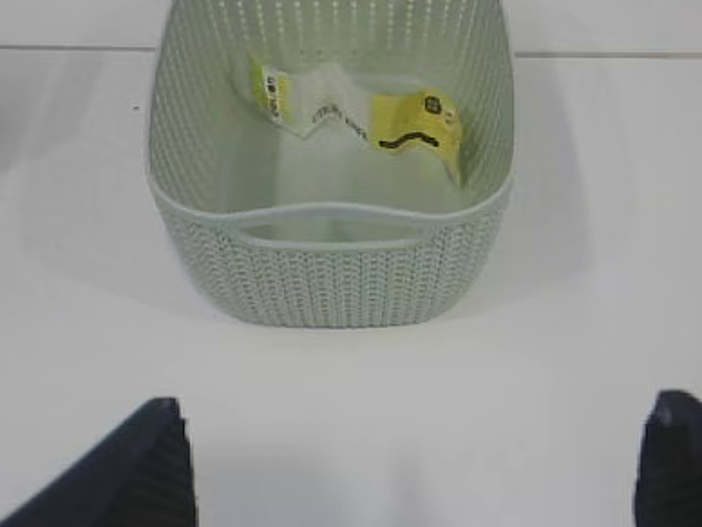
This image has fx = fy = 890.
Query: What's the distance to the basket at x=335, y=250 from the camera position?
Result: I'd say 13.8 inches.
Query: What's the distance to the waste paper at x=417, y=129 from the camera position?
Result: I'd say 18.6 inches.
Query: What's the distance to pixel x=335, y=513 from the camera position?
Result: I'd say 14.2 inches.
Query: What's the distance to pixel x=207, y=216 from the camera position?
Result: I'd say 13.2 inches.
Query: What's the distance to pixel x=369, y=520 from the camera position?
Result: I'd say 14.1 inches.
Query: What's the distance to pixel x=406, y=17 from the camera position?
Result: I'd say 19.6 inches.
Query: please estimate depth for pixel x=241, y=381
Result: Somewhere near 15.8 inches.
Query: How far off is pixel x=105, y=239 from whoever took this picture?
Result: It's roughly 17.9 inches from the lens.
